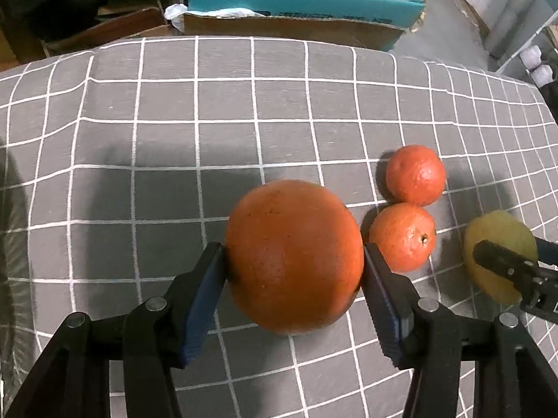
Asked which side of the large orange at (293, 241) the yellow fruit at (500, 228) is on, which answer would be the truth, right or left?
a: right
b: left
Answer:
a
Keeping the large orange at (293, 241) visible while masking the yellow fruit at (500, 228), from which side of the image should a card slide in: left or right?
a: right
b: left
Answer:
a
